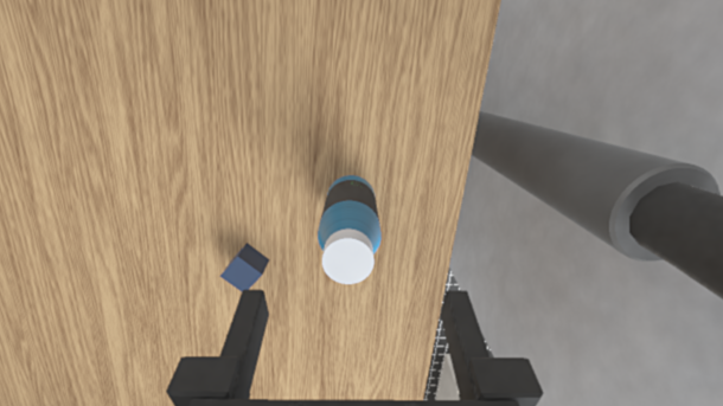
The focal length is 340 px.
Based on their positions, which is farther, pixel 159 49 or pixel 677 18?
pixel 677 18

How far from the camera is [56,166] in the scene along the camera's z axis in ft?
0.964

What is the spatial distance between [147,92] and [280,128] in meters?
0.109

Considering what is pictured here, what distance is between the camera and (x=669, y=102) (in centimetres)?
47.4

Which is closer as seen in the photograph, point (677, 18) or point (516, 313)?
point (677, 18)

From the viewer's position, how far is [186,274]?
33.1 cm

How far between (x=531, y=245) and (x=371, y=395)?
560mm

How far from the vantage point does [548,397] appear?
2.241ft

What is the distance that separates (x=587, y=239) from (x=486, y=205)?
45.1 cm

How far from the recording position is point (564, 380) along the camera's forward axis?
0.638 metres

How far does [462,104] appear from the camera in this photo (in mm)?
281

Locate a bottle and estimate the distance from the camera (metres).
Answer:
(349, 230), 0.206 metres

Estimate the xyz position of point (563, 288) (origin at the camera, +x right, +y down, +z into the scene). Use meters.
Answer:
(0.384, 0.162, 0.663)

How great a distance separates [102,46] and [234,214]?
0.537 ft

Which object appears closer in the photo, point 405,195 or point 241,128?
point 241,128

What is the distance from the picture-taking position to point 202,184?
30.1 centimetres

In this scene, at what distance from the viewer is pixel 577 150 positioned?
37.2 centimetres

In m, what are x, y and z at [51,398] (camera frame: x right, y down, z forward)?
(-0.352, 0.222, 0.383)

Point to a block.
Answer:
(245, 268)
